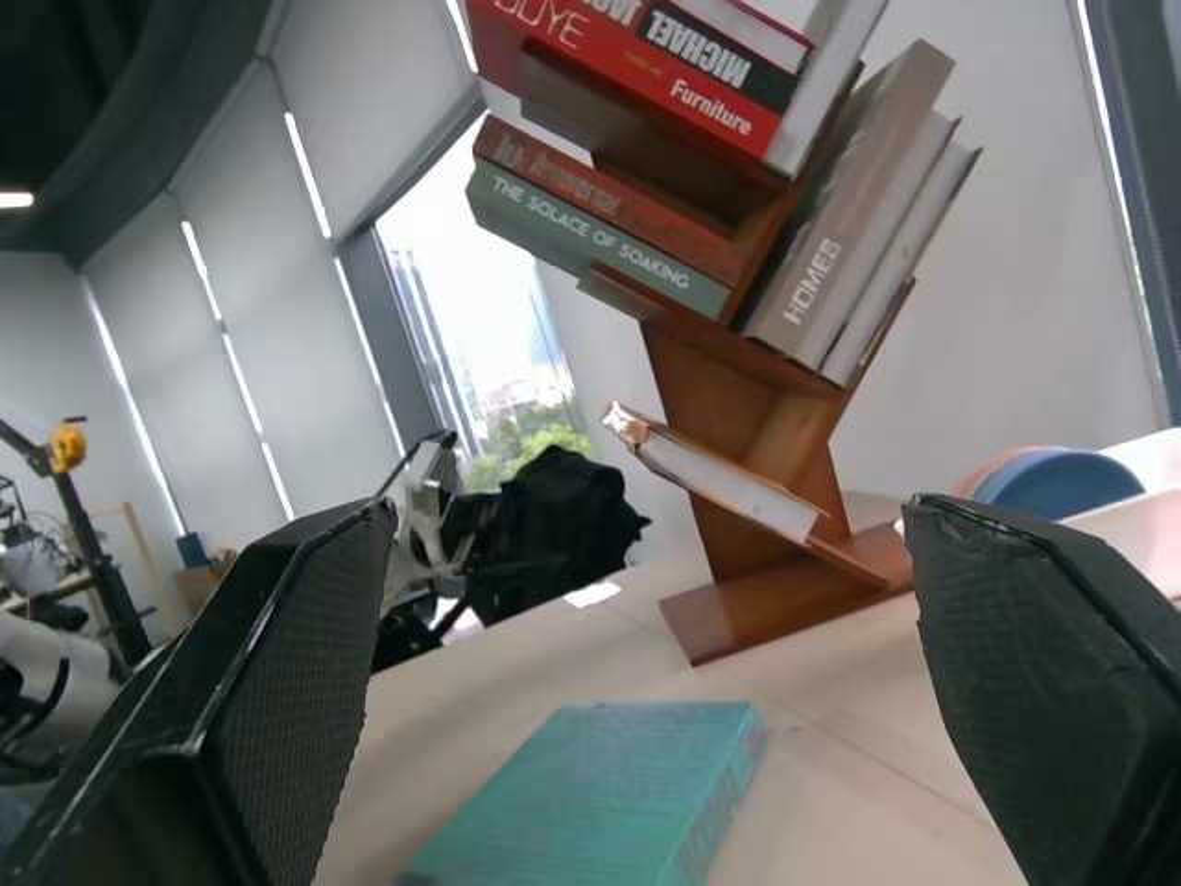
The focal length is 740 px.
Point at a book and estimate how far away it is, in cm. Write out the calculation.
Location: (698, 469)
Edge pixels: (699, 493), (719, 454)
Span in pixels = sqrt((719 - 699)^2 + (493 - 454)^2) = 44 px
Actual span: about 3.3 cm
Depth = focal length * actual span / span in pixels = 740 * 3.3 / 44 = 55.5 cm
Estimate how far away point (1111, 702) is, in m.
0.061
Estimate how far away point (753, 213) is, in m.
0.627
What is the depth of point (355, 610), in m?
0.087
